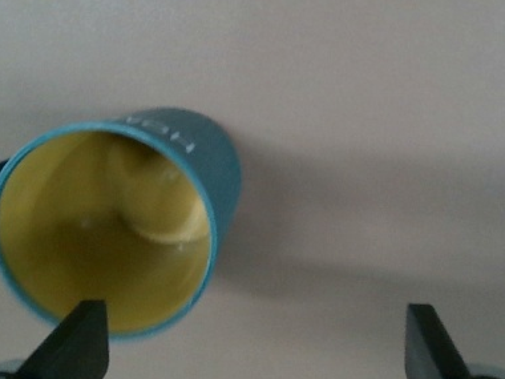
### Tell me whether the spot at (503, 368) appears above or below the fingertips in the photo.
below

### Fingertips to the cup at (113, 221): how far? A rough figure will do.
0.14 metres

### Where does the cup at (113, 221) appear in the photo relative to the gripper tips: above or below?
above

